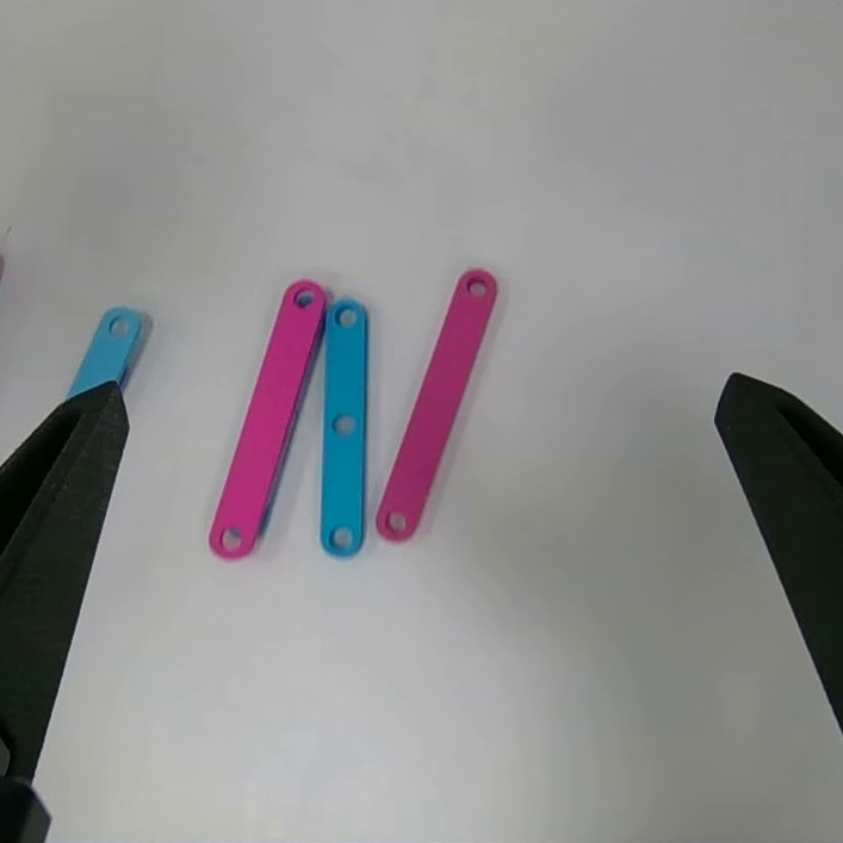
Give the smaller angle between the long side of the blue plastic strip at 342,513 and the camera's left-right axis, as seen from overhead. Roughly 90 degrees.
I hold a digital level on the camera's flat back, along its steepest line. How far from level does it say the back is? Roughly 16 degrees.
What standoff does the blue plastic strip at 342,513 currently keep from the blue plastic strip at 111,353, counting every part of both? Roughly 0.09 m.
